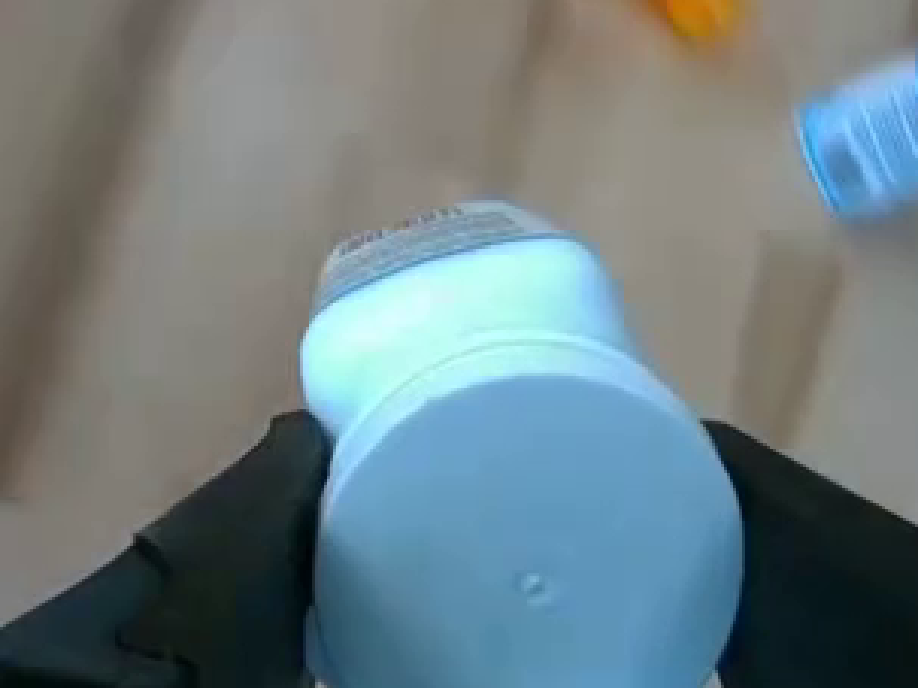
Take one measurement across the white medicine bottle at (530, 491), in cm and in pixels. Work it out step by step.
Real size ≈ 3.7 cm
Edges: (323, 498), (732, 485)
Apparent size = √((732 - 323)² + (498 - 485)²) = 409 px
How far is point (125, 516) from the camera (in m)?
0.245
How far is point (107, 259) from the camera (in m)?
0.250
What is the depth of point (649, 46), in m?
0.305
